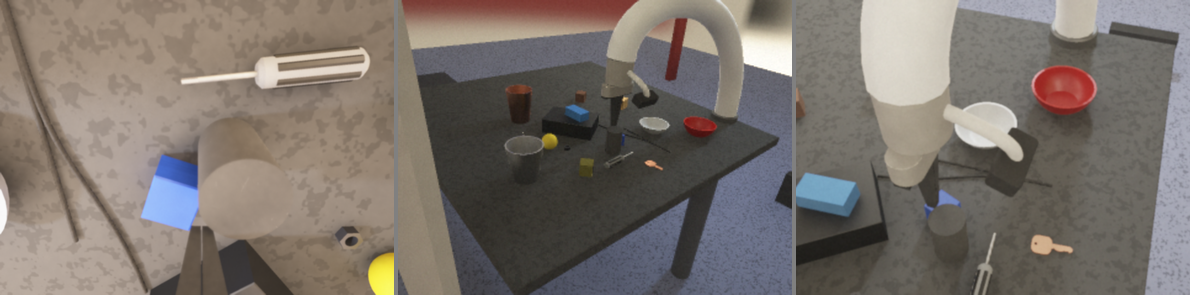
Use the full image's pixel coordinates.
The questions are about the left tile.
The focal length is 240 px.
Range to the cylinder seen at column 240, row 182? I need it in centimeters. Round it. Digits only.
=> 11
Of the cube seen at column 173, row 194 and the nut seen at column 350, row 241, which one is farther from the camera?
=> nut
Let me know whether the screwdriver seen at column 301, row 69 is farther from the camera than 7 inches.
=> no
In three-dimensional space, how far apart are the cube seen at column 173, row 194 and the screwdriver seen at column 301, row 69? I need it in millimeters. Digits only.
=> 104
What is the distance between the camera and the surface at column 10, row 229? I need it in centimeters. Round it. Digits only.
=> 20
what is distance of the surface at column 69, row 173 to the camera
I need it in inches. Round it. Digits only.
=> 7
